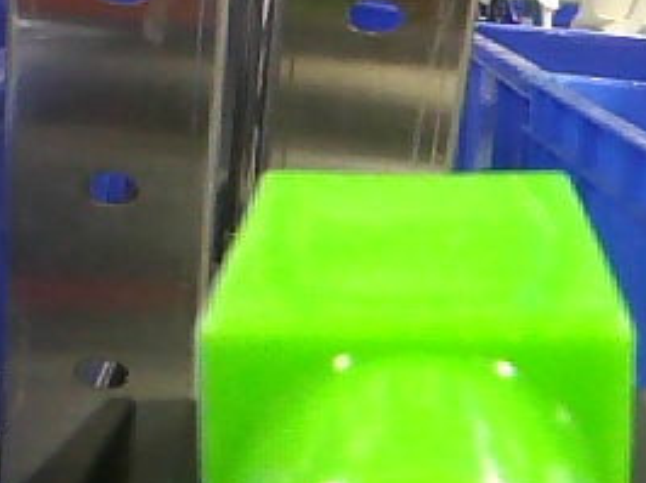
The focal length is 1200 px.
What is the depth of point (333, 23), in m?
0.273
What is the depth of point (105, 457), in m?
0.103
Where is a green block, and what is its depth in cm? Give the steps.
Position in the image: (416, 355)
Edges: (202, 470), (627, 470)
Span in pixels = 627 − 202 = 425 px
Actual span ≈ 3.2 cm
Distance from the camera = focal length × actual span ÷ span in pixels = 1200 × 3.2 ÷ 425 = 9.0 cm
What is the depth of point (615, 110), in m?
0.681
